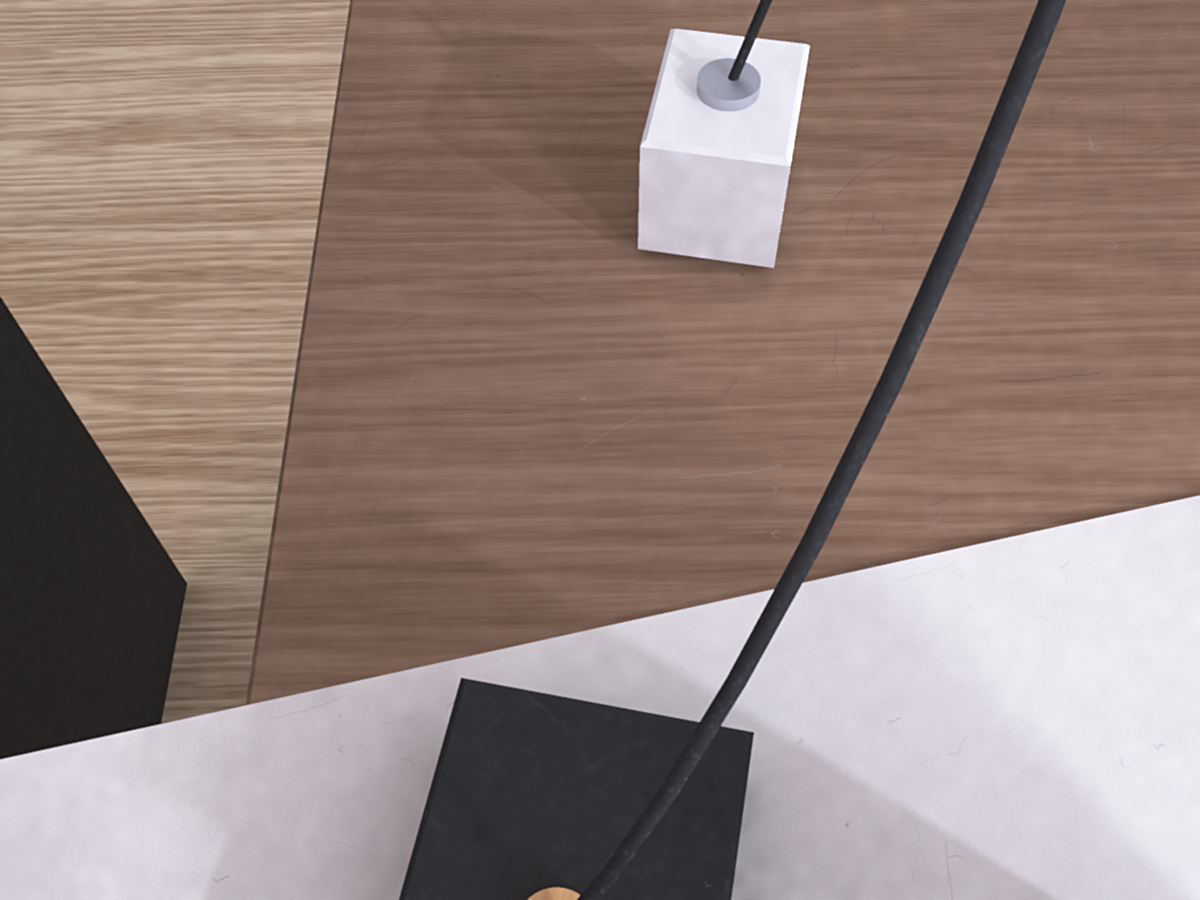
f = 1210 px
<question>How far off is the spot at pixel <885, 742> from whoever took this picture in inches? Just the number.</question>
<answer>14.3</answer>
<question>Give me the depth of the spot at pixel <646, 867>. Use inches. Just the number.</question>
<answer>12.2</answer>
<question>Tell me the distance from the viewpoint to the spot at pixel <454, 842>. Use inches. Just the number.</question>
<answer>12.4</answer>
